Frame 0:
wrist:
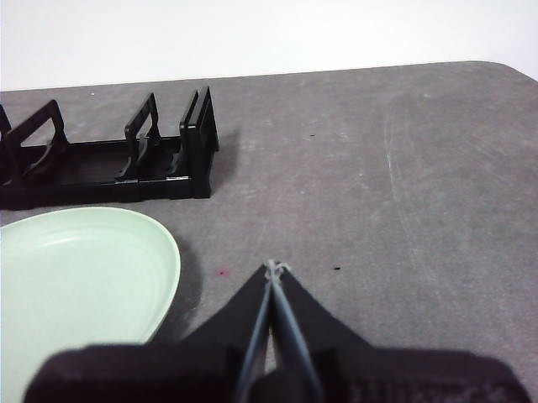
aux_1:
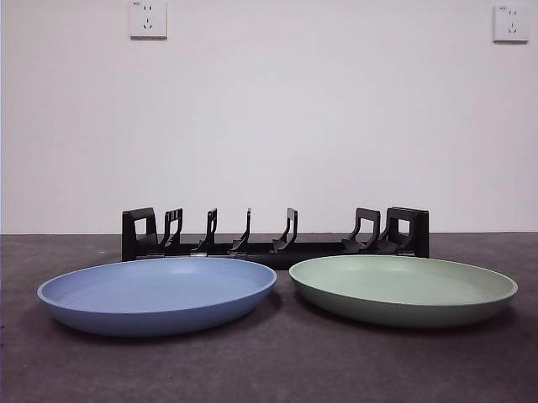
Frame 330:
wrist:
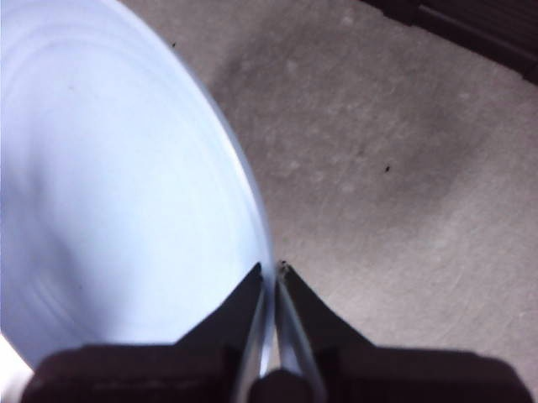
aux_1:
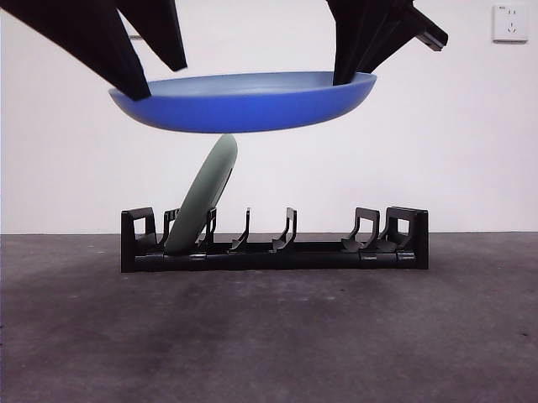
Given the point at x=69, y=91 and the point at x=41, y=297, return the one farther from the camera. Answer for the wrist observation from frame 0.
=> point at x=69, y=91
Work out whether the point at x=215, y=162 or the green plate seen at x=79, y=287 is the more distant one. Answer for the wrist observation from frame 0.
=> point at x=215, y=162
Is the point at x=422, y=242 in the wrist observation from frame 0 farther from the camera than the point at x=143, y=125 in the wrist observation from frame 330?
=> yep
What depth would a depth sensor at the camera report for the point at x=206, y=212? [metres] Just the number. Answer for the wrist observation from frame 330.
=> 0.143
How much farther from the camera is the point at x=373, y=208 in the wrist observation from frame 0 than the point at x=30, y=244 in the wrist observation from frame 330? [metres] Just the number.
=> 0.162
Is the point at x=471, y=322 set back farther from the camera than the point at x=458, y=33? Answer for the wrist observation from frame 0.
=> nope
